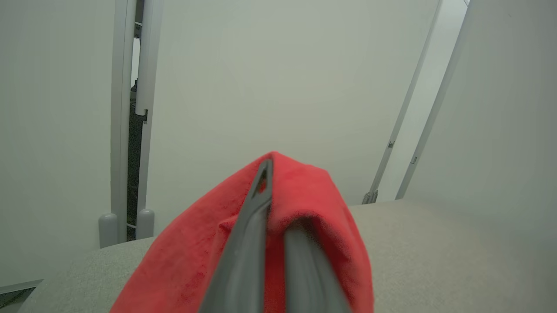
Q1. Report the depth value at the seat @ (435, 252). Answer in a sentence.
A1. The depth is 39.7 cm.

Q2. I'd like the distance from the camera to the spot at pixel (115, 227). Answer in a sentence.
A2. The depth is 51.7 cm.

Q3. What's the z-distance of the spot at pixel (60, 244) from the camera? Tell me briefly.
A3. 46.3 cm.

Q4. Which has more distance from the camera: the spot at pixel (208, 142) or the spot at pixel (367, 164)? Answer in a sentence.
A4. The spot at pixel (367, 164) is farther.

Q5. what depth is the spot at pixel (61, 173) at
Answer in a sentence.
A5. It's about 42.0 cm away.

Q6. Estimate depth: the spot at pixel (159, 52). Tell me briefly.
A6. Roughly 44.1 cm.

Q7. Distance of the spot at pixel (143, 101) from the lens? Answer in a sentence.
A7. It's about 45.8 cm away.

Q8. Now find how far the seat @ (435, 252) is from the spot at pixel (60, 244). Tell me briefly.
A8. About 80.0 cm, straight-line.

